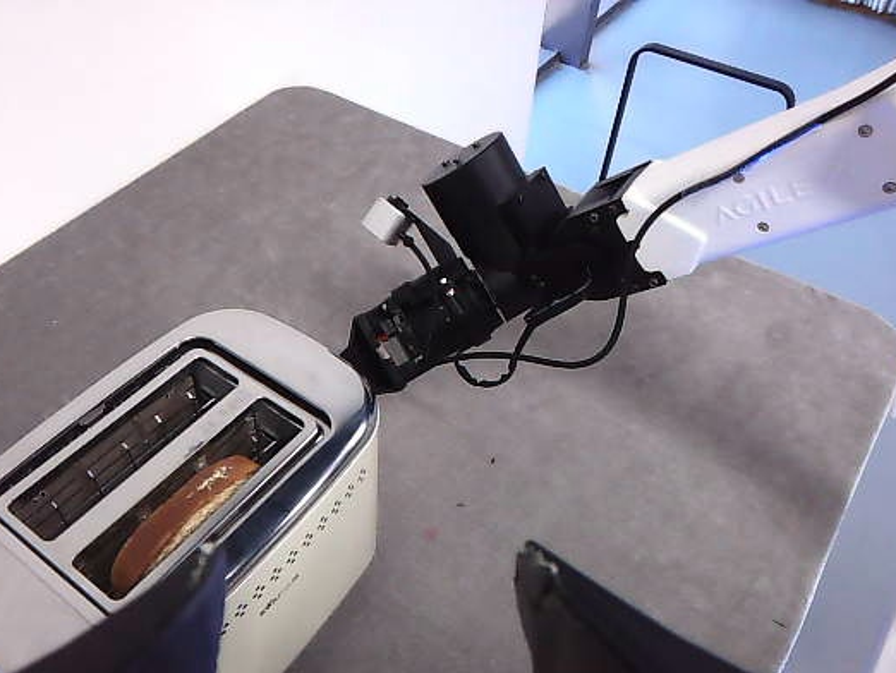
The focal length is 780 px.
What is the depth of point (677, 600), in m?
0.57
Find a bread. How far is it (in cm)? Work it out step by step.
Position in the image: (217, 481)
Opposite edges: (111, 578), (244, 457)
Span in the image = √((244 - 111)² + (578 - 457)²) = 180 px
Actual span ≈ 9.6 cm
Depth = focal length × actual span / span in the image = 780 × 9.6 / 180 = 41.6 cm
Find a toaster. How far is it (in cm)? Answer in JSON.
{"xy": [14, 553], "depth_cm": 39.7}
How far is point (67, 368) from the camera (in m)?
0.71
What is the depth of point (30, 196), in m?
0.80
